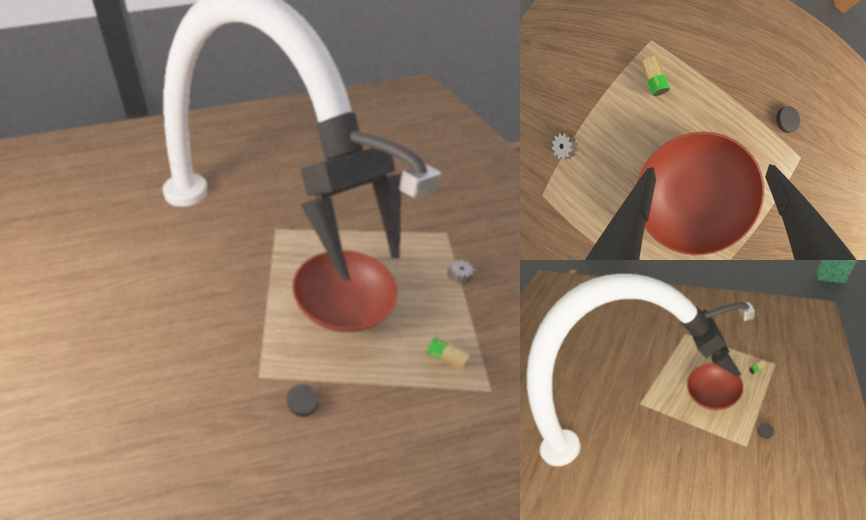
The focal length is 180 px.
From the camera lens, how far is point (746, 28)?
275 millimetres

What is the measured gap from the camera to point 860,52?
1.337 metres

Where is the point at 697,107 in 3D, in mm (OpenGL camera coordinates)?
(6, 32, -252)

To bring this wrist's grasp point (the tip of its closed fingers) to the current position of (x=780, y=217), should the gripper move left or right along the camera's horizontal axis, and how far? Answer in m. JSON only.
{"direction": "right", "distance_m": 0.134}

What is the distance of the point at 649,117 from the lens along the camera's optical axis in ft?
0.796

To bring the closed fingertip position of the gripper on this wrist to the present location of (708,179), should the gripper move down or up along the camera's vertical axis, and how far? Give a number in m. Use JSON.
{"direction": "down", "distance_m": 0.036}

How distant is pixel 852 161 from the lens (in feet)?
0.930

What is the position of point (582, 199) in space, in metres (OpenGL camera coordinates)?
(-0.165, -0.104, -0.220)

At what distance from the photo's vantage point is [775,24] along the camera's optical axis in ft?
0.935

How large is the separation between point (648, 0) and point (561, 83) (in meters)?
0.208

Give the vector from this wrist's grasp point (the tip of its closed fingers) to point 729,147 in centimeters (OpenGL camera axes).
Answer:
(3.1, 0.9, -9.5)

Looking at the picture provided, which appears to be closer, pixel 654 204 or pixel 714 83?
pixel 654 204

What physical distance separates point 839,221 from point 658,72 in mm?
464

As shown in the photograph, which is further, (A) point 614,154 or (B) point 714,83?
(B) point 714,83

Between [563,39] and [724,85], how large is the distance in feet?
0.969

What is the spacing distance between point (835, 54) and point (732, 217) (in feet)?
1.360

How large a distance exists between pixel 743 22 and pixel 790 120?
190 millimetres

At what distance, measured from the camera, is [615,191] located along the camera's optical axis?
228 millimetres

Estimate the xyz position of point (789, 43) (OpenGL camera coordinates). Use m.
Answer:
(0.184, 0.164, -0.284)

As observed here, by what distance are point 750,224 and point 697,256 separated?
0.342 ft

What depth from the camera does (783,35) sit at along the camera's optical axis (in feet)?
0.933

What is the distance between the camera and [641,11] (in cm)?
25.6

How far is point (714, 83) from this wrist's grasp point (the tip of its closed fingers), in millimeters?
165

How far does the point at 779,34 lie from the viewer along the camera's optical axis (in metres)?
0.284

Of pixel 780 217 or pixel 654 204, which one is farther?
pixel 780 217
